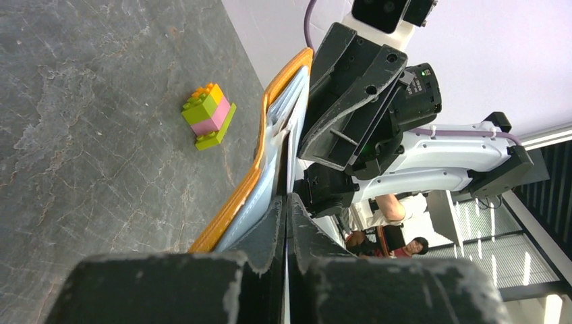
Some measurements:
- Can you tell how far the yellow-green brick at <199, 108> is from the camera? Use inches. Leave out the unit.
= 13.6
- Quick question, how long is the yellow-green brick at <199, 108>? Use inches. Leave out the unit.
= 1.7
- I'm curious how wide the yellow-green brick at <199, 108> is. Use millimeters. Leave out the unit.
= 27
